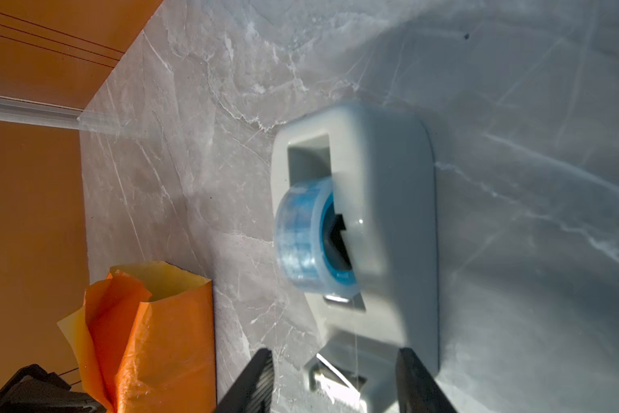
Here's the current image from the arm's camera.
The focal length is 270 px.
Input: Need the vertical delta between the gripper's pointing axis and the white tape dispenser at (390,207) in end-effector coordinates. Measure in metres.
Output: 0.045m up relative to the gripper axis.
Input: lateral offset of the white tape dispenser from the end effector's fingertips. Measure in metres.
Output: 0.020m to the right.
Input: Estimate how much forward motion is left before the fingertips draw level with the white tape dispenser. Measure in metres.
Output: About 0.025m, forward only.
